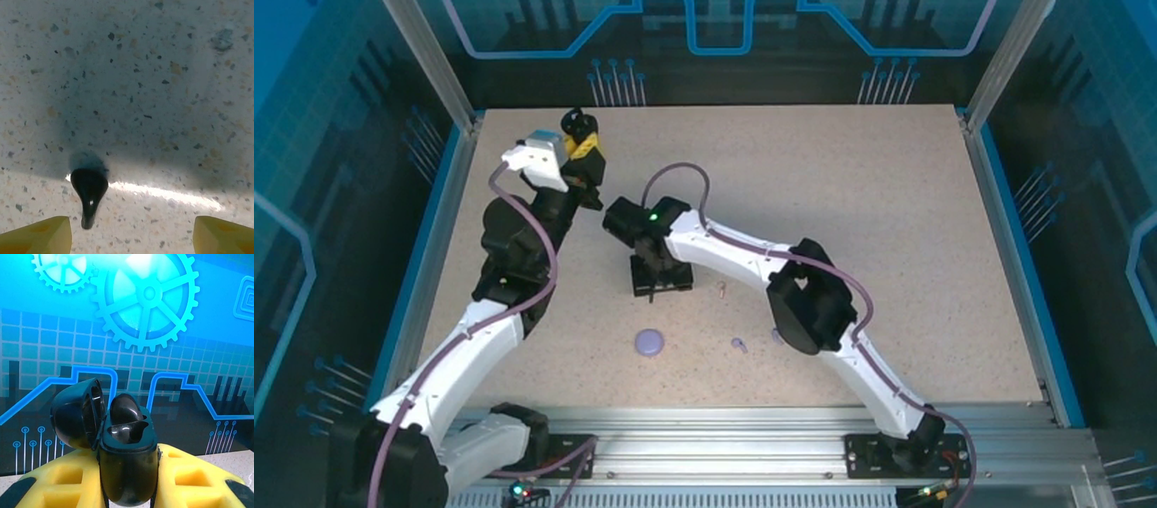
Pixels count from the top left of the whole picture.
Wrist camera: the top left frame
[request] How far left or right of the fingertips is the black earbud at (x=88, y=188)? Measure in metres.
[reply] left by 0.018 metres
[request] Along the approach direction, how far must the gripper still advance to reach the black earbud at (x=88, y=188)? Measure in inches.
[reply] approximately 0.6 inches
